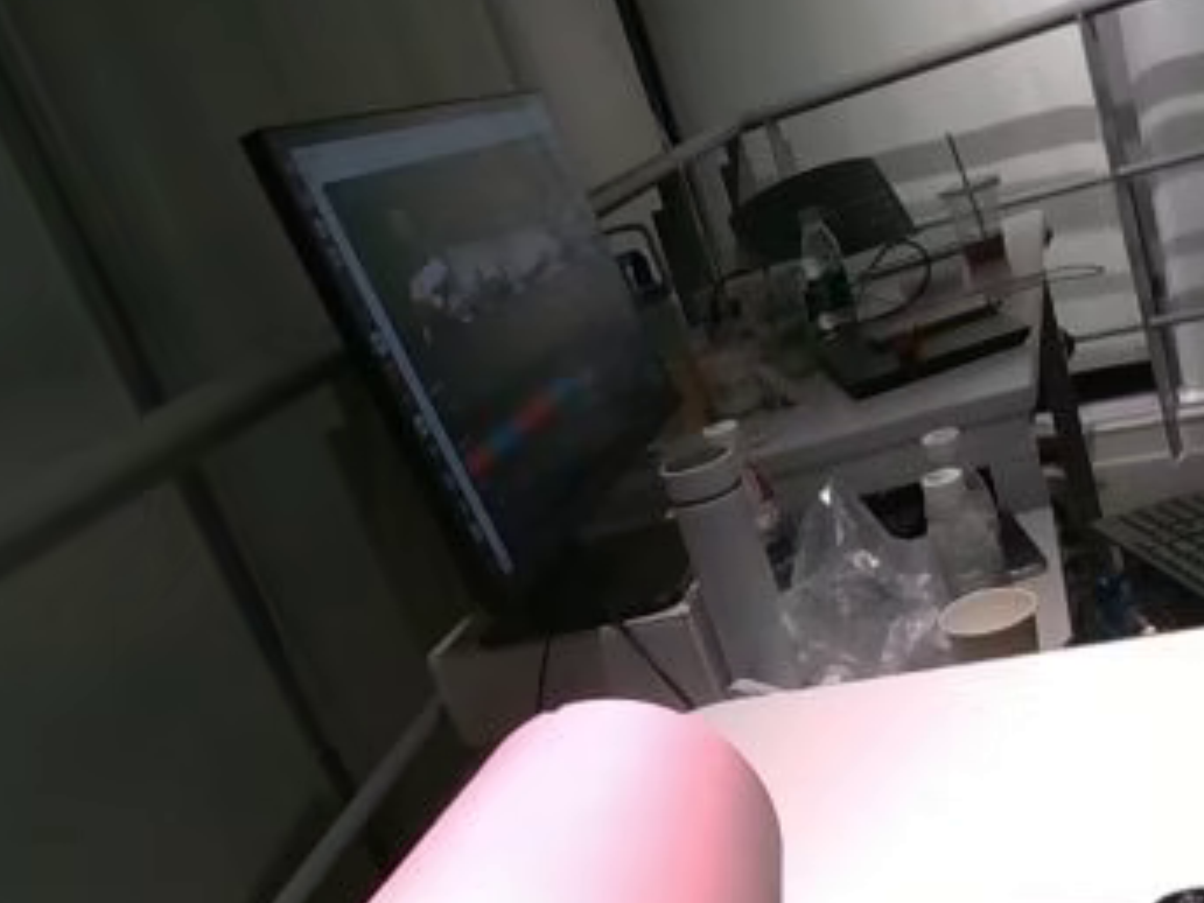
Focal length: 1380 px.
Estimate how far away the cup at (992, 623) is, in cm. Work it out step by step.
Physical span: about 6.9 cm
Opposite edges: (944, 630), (1037, 617)
Span in the image = sqrt((1037 - 944)^2 + (630 - 617)^2) = 94 px
Distance = focal length * physical span / span in the image = 1380 * 6.9 / 94 = 101.3 cm
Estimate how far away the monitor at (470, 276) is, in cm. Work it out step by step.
Physical span: about 37.0 cm
Opposite edges: (388, 112), (588, 513)
Span in the image = sqrt((588 - 388)^2 + (513 - 112)^2) = 448 px
Distance = focal length * physical span / span in the image = 1380 * 37.0 / 448 = 114.0 cm
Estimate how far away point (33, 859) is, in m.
1.055
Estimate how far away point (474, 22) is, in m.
2.375
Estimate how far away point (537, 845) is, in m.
0.160
